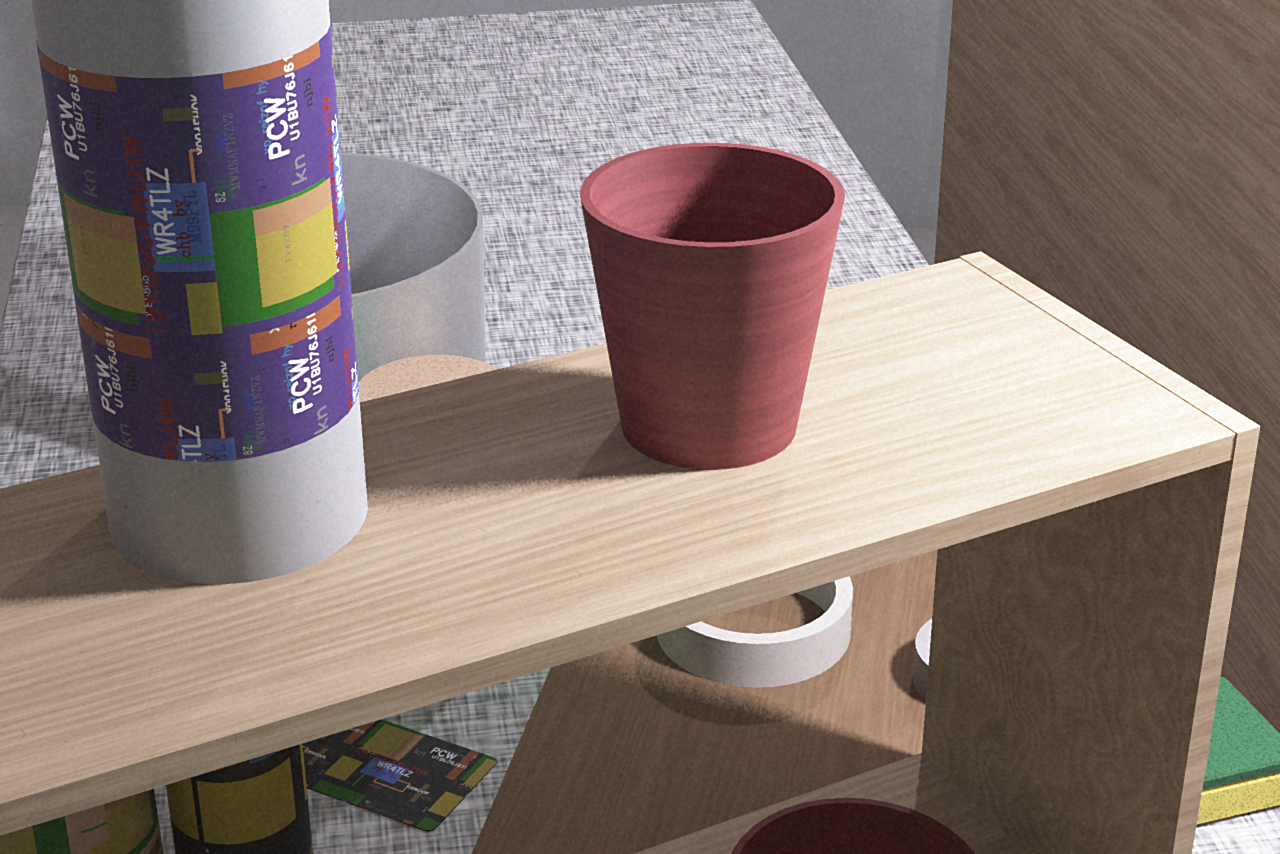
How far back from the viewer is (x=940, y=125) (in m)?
3.35

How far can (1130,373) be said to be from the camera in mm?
708

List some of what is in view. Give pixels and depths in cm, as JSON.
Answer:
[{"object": "cup", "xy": [711, 304], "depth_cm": 61.6}]

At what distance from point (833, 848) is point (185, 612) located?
1.092ft

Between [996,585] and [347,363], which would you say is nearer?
[347,363]

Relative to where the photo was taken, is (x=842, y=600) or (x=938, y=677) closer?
(x=938, y=677)

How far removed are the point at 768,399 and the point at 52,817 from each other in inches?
9.57

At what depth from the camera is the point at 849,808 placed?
32.60 inches

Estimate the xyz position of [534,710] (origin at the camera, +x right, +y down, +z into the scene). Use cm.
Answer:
(-4.7, 12.6, 94.3)

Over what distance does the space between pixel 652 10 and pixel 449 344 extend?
766mm

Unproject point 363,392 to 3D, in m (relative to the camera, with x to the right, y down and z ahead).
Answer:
(-0.125, -0.016, 0.956)

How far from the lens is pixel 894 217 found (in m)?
1.42

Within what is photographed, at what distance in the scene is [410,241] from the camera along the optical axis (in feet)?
4.01

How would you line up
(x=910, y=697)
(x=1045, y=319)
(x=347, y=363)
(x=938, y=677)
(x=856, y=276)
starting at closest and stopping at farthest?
(x=347, y=363), (x=1045, y=319), (x=938, y=677), (x=910, y=697), (x=856, y=276)

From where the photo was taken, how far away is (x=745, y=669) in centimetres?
95.3

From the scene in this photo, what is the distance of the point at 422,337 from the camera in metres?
1.09

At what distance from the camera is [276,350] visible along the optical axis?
571 millimetres

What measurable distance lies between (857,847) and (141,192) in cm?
42.0
